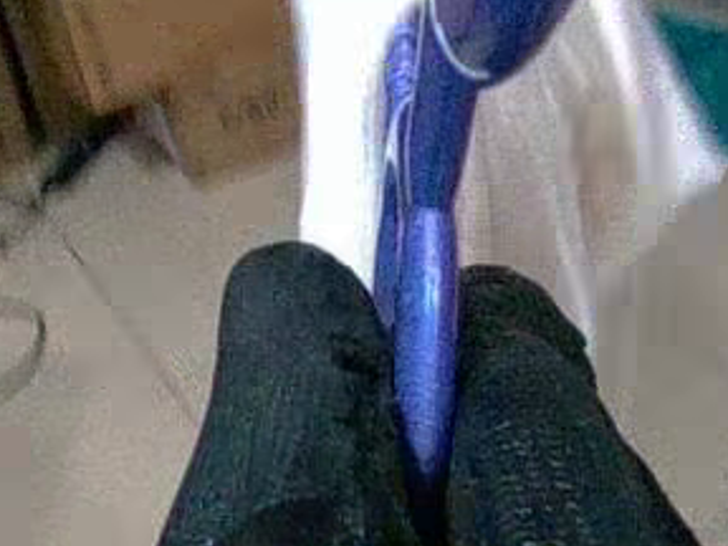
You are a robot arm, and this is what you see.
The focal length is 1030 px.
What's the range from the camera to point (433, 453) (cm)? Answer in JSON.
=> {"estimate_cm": 7.1}
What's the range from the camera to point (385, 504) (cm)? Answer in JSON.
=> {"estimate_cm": 6.3}
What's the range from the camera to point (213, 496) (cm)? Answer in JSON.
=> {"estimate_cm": 6.4}
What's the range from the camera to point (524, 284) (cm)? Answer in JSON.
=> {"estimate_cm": 8.8}
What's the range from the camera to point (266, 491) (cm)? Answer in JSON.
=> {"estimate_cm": 6.3}
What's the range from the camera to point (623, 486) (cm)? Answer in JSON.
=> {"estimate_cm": 6.6}
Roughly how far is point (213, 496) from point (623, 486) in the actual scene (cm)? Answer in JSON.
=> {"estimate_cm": 2.6}
